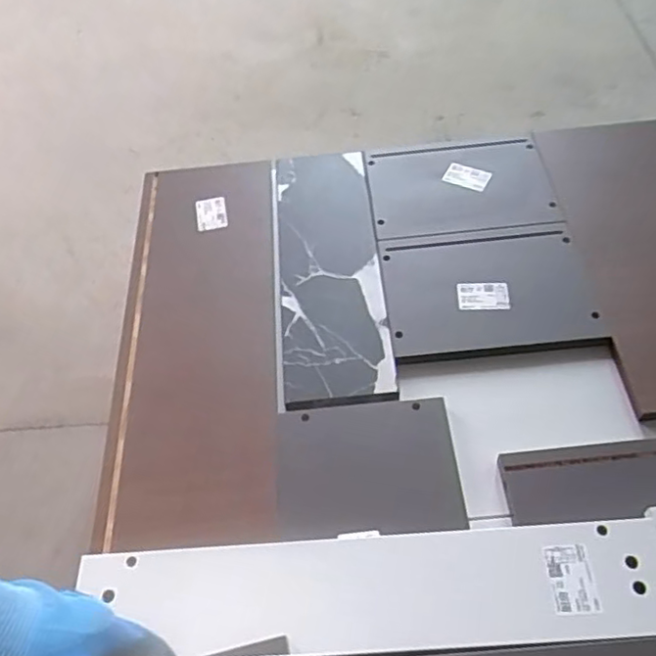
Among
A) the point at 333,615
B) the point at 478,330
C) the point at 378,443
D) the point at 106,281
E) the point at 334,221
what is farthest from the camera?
the point at 106,281

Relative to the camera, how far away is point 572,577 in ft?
1.904

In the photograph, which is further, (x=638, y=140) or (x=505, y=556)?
(x=638, y=140)

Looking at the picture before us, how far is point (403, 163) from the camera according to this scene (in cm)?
95.4

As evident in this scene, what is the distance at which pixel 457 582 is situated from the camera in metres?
0.584

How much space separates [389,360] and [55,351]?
0.798 meters

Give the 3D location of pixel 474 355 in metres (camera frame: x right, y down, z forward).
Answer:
(0.173, 0.033, 0.759)

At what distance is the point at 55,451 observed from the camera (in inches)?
45.11

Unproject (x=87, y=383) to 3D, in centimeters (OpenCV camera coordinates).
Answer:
(-44.8, 10.3, 119.8)

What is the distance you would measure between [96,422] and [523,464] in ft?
2.555

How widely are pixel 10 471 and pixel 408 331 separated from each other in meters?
0.799

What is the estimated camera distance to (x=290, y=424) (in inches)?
28.09

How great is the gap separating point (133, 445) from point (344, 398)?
0.238 m

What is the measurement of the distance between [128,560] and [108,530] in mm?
55

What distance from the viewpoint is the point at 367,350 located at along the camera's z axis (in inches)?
29.83

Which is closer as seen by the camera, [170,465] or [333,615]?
[333,615]

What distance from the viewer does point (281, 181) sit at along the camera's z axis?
0.946 meters

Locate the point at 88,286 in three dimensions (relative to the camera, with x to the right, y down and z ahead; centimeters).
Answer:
(-50.2, -8.7, 135.1)

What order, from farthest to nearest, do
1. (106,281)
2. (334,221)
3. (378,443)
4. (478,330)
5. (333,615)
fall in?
(106,281) > (334,221) > (478,330) > (378,443) > (333,615)

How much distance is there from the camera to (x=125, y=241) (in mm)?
1382

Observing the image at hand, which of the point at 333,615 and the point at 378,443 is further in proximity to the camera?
the point at 378,443

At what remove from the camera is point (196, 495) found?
0.669 meters

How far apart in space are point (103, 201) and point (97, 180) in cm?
12.9
